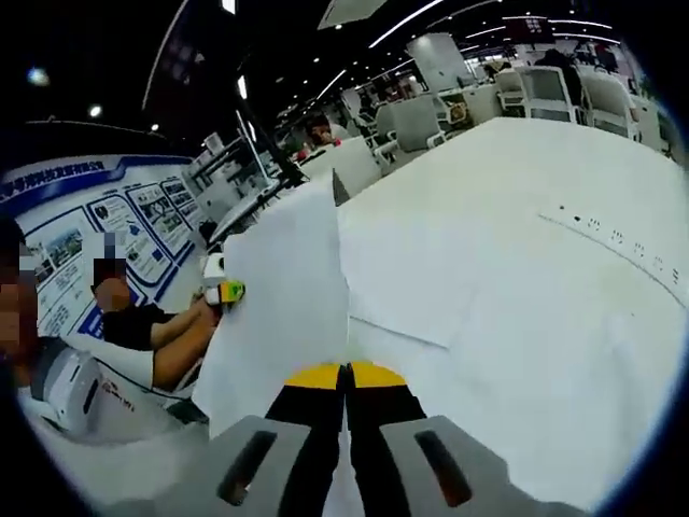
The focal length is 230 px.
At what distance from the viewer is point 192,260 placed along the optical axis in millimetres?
2505

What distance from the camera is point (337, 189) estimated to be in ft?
6.491

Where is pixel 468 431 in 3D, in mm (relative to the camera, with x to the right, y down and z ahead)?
(93, 128, 115)

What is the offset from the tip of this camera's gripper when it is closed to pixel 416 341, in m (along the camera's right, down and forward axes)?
(0.059, 0.024, 0.077)

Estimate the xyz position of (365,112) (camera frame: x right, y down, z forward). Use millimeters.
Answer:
(412, -2970, 3804)

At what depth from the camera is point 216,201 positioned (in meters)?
3.716

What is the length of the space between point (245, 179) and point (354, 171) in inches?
134.64

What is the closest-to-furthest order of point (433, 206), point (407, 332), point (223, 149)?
point (407, 332) → point (433, 206) → point (223, 149)

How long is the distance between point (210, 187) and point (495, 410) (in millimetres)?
4708

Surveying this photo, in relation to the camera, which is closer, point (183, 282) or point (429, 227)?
point (429, 227)

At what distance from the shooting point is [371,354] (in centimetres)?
21.9

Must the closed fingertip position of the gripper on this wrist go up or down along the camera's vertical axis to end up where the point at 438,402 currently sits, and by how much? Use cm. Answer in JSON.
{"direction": "down", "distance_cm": 6.0}

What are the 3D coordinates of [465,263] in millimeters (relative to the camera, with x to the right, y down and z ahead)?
(144, 2, 243)

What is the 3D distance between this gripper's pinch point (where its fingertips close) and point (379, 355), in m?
0.098

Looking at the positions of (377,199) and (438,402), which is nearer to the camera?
(438,402)

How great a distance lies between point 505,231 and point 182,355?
63.1 centimetres

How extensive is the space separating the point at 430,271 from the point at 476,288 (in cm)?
6.6

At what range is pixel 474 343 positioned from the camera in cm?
17.0

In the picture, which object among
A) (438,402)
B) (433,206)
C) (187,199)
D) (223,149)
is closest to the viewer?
(438,402)

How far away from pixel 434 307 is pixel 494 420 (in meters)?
0.136

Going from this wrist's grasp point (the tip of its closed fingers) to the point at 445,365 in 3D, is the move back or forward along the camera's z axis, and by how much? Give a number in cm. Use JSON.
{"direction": "forward", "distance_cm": 4.3}

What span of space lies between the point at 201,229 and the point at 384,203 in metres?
2.783

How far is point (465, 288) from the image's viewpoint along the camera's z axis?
0.719 feet

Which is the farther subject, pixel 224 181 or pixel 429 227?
pixel 224 181

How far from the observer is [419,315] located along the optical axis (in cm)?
22.7

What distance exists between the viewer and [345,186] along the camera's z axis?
1.985 metres

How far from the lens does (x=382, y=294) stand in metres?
0.277
